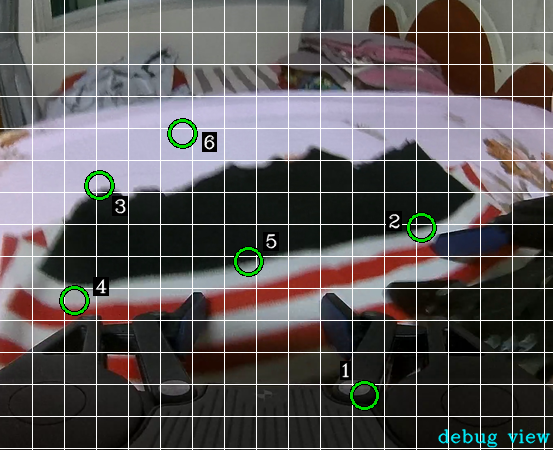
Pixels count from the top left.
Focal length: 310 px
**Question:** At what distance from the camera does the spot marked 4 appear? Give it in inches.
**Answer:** around 6.3 inches

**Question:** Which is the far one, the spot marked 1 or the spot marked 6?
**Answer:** the spot marked 6

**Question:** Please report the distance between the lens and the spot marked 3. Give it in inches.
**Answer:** around 10.5 inches

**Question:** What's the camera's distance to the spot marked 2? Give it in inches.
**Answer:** around 9.3 inches

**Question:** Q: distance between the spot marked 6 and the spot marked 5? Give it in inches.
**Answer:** around 8.6 inches

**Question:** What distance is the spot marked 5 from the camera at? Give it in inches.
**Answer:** around 7.8 inches

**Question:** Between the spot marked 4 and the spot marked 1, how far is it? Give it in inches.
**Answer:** around 7.1 inches

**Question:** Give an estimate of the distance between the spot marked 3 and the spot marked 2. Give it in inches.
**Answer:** around 11.8 inches

